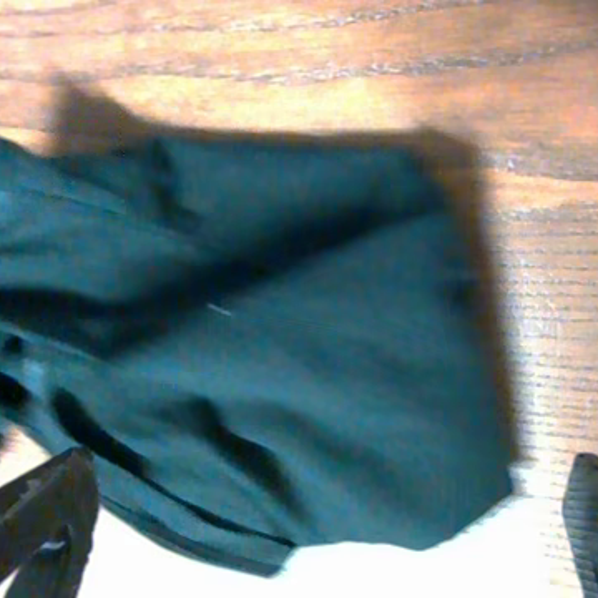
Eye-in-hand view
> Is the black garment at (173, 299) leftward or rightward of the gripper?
Left.
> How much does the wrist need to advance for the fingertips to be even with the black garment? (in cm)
11.6 centimetres.
